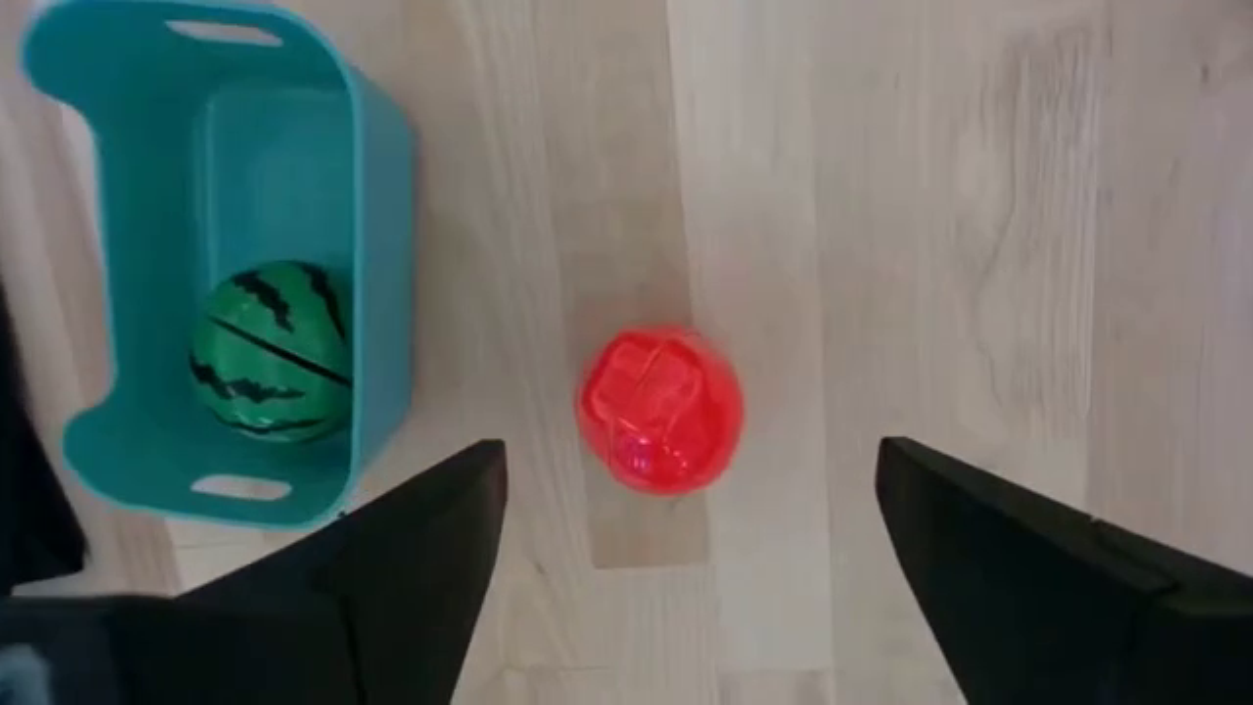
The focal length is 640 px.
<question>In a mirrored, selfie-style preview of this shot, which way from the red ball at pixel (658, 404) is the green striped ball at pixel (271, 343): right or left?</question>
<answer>right</answer>
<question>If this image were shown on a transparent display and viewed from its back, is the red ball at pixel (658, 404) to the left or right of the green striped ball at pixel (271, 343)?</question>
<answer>left</answer>
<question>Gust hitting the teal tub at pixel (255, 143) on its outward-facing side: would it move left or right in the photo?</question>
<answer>right</answer>
